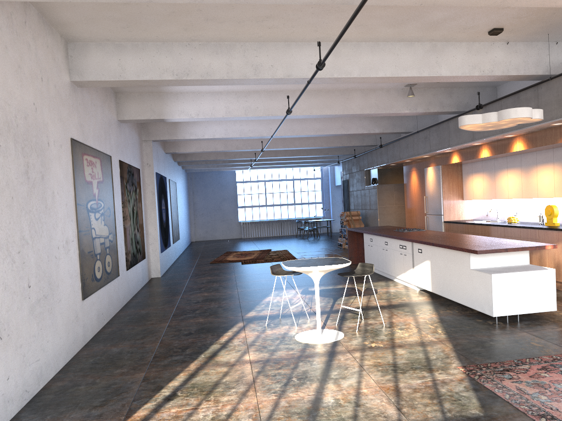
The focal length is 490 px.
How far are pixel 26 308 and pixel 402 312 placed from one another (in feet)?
15.9

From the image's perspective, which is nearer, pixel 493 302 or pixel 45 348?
pixel 45 348

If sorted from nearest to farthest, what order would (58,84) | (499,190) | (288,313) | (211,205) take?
1. (58,84)
2. (288,313)
3. (499,190)
4. (211,205)

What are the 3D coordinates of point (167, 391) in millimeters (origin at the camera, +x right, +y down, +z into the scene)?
(-1260, 1601, 4557)

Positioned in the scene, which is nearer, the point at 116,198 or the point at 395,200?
the point at 116,198

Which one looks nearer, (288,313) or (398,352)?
(398,352)

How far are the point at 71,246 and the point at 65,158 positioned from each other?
3.57ft

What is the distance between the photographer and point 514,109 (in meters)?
6.33

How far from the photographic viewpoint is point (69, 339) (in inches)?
227

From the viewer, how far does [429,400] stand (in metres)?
4.03

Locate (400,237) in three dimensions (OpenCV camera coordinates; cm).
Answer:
(185, 30, 904)

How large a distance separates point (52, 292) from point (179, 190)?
14.3m

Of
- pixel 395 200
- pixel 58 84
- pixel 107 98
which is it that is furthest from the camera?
pixel 395 200

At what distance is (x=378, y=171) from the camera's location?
15.8m

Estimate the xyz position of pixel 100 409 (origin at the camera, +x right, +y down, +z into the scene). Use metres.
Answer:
(-1.74, 1.64, 4.22)

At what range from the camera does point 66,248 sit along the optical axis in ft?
19.2

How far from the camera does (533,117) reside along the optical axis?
649 cm

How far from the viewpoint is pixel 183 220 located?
66.6ft

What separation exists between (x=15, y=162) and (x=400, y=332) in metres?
4.66

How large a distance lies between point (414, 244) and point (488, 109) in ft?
9.48

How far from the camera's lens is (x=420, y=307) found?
7413 millimetres

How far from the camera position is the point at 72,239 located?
6099 millimetres

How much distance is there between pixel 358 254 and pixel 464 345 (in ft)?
24.3
